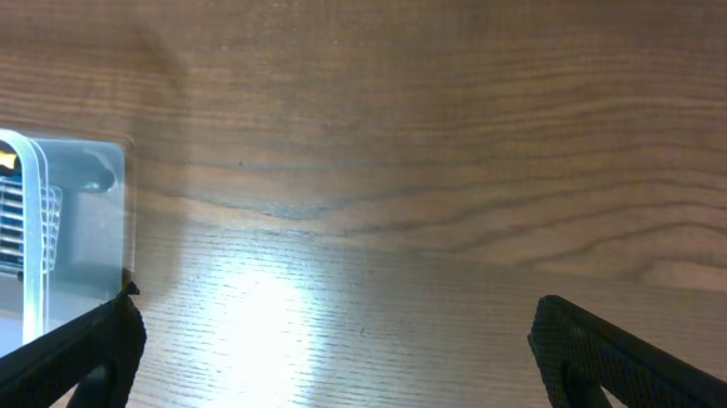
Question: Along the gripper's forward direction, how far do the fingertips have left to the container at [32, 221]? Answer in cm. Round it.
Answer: The container at [32, 221]: 12 cm.

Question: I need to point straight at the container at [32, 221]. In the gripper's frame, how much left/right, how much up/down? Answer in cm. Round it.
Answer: To line the gripper up with the container at [32, 221] in its own frame, it should move 17 cm to the left and 4 cm down.

